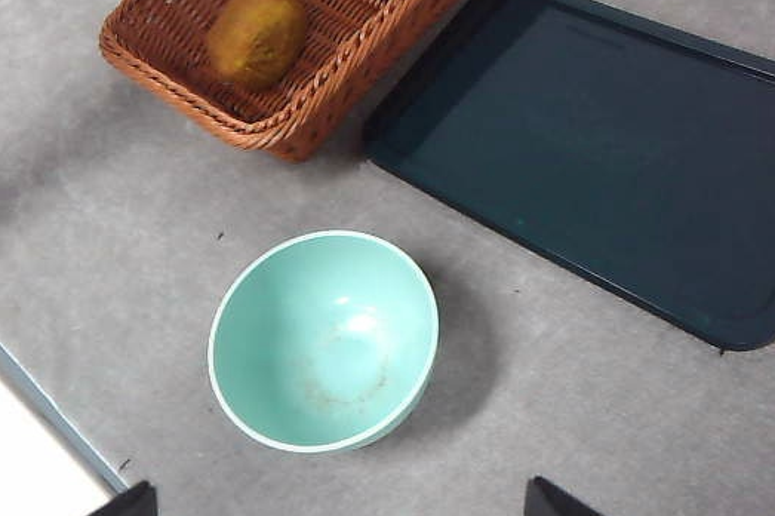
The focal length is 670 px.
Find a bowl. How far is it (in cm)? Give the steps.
Location: (325, 341)
Edge pixels: (323, 232), (323, 451)
Size in pixels = 451 - 232 = 219 px
Physical size ≈ 11.5 cm
Distance = focal length × physical size / size in pixels = 670 × 11.5 / 219 = 35.2 cm
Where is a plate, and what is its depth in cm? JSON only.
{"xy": [611, 151], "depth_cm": 38.3}
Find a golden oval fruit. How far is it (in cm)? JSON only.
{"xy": [257, 31], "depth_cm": 44.2}
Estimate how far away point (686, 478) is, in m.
0.31
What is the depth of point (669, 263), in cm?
34.9
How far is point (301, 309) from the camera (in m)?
0.38
